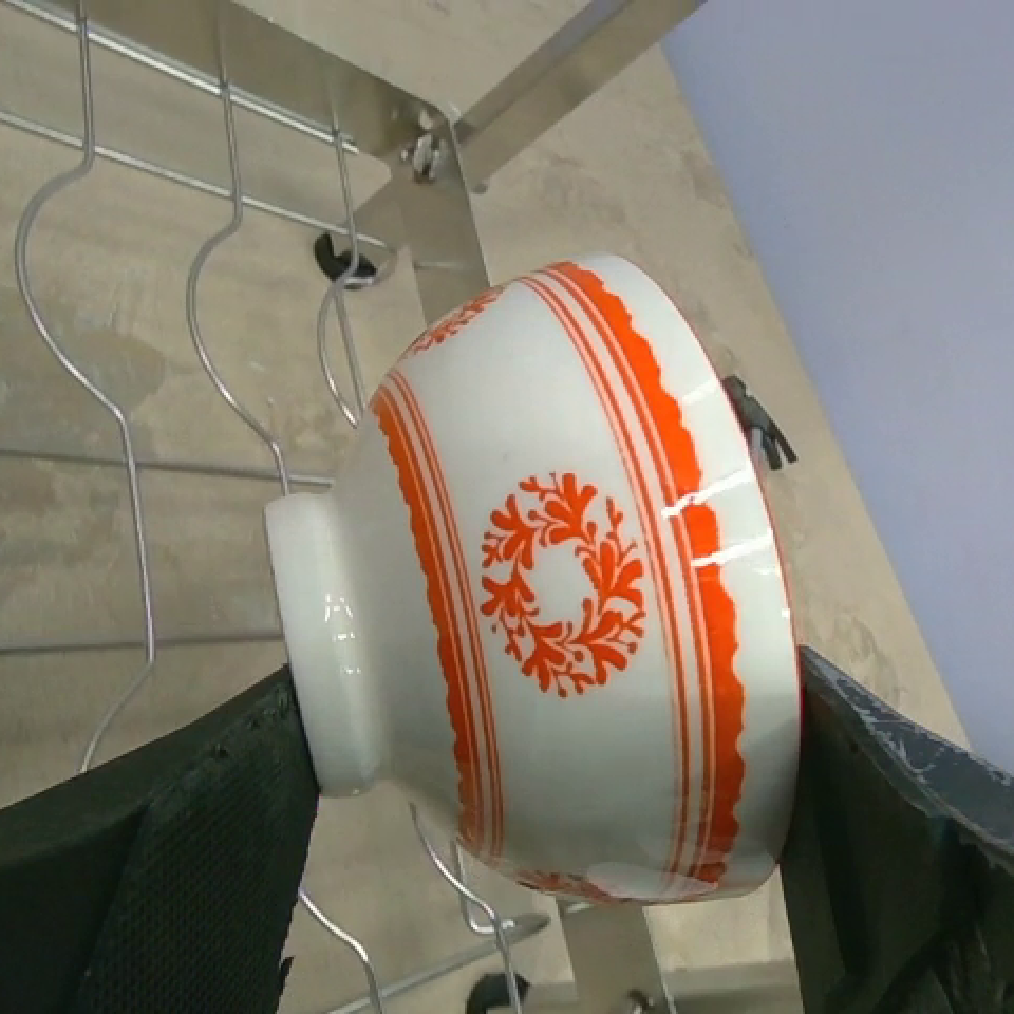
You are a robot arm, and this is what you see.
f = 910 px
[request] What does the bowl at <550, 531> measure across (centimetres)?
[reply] Approx. 6.4 centimetres
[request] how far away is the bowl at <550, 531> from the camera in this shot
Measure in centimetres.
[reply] Approx. 10.7 centimetres
